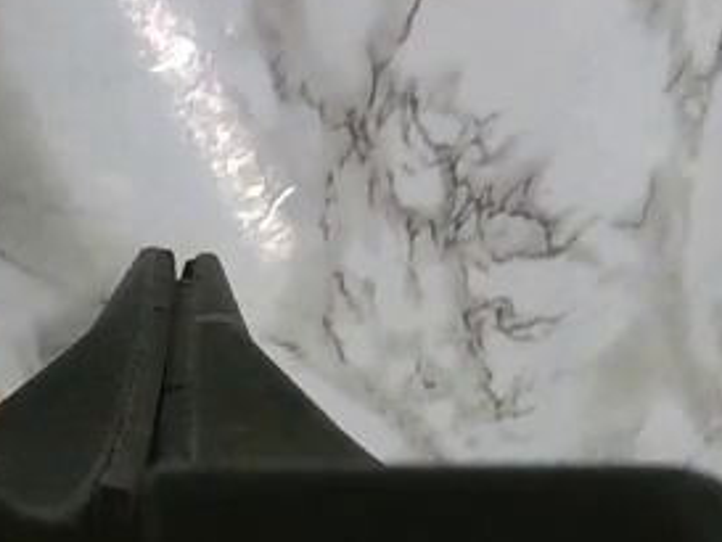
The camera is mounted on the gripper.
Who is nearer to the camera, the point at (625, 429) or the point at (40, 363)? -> point at (40, 363)
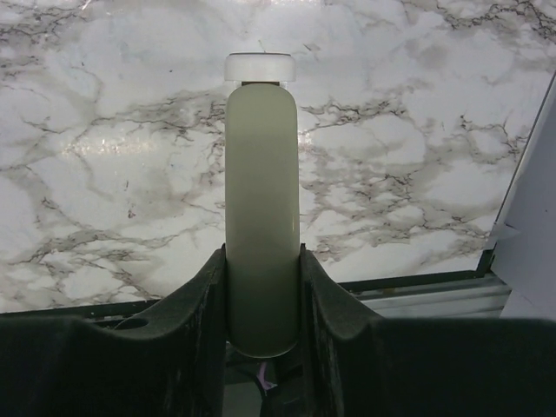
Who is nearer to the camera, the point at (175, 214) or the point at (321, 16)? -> point at (321, 16)
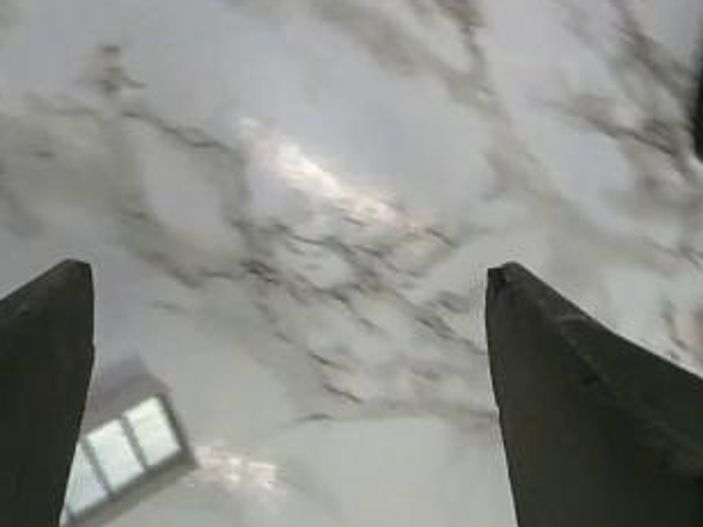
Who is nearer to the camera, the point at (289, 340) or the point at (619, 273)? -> point at (289, 340)
